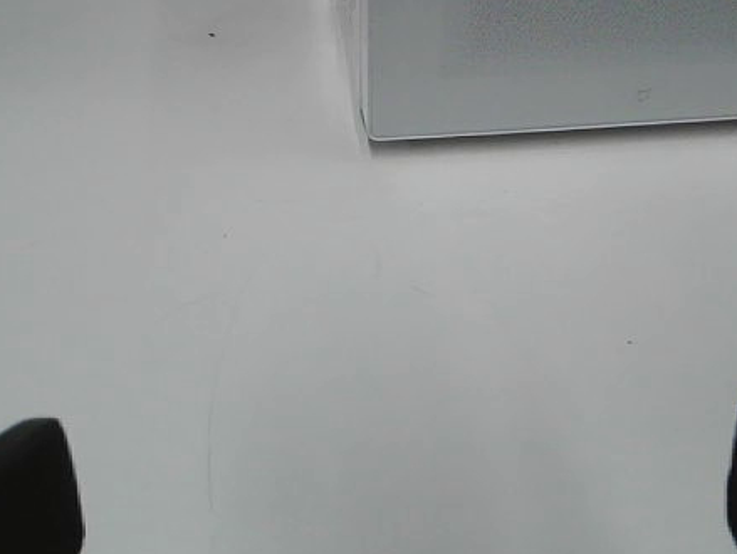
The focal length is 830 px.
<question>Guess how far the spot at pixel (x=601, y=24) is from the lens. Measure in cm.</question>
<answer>Roughly 48.3 cm.</answer>
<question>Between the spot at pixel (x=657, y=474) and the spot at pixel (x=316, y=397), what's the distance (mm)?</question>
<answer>Somewhere around 171 mm.</answer>
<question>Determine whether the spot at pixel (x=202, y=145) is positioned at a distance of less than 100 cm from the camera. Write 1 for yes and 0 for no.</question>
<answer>1</answer>
